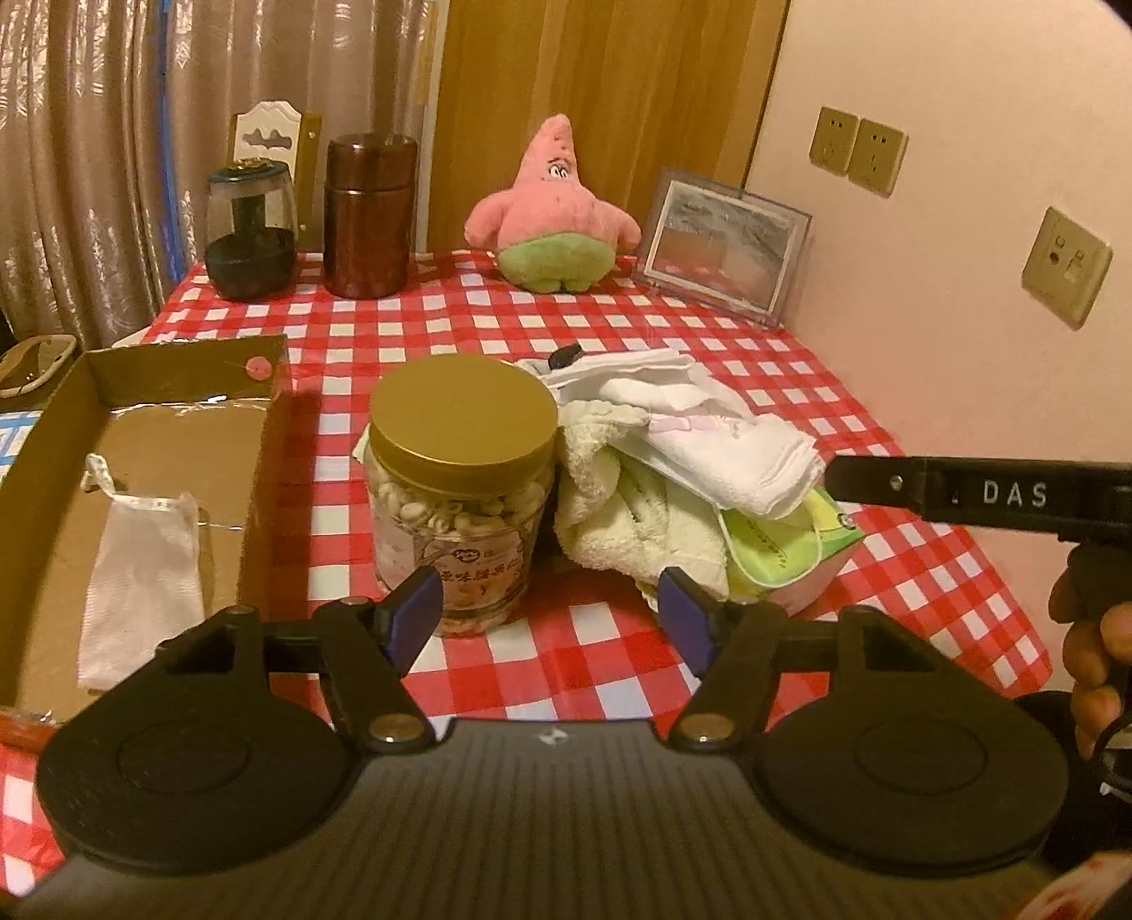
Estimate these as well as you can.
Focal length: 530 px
<question>A tight bounding box around the white pouch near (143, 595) must grow to also include the gold-lidded jar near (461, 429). Which side edge has to be pushed outward, the left or right one?
1. right
2. left</question>
<answer>1</answer>
<question>To put a marker next to the white pouch on the side nearest the gold-lidded jar, should it go on the left or right of the white pouch in the photo?
1. left
2. right</question>
<answer>2</answer>
<question>With image rows numbered from the top starting at zero, is the row number of the white pouch larger than that of the gold-lidded jar?
1. yes
2. no</question>
<answer>1</answer>
